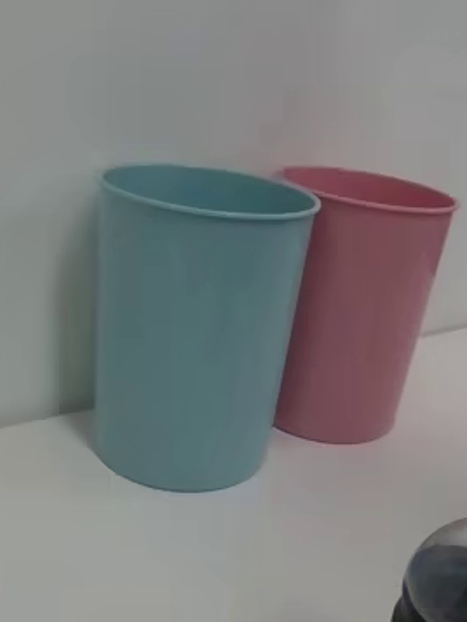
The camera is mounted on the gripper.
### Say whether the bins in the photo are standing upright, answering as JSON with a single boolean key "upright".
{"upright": true}

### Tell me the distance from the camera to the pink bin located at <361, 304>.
56.9cm

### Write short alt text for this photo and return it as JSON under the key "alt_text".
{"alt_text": "A light blue bin and a pink bin standing side by side on a white surface against a pale wall."}

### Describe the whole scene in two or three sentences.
Two open-topped bins, one light blue and one pink, stand on a white surface in front of a plain pale wall. The blue one is on the left and slightly overlaps the pink one from the camera's view. Part of a rounded, shiny object with a dark edge shows in the bottom right corner.

